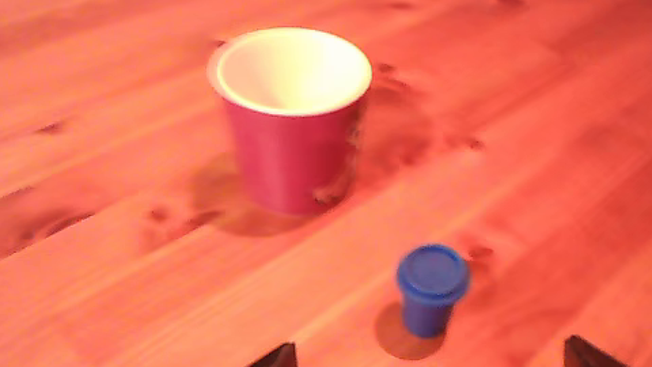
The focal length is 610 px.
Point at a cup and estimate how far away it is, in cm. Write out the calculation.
Pixel: (292, 84)
Opposite edges: (265, 207), (298, 28)
Span in pixels = √((298 - 265)² + (207 - 28)²) = 182 px
Actual span ≈ 10.6 cm
Depth = focal length × actual span / span in pixels = 610 × 10.6 / 182 = 35.5 cm
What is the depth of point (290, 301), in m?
0.32
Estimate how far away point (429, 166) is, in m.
0.41
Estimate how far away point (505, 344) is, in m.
0.32
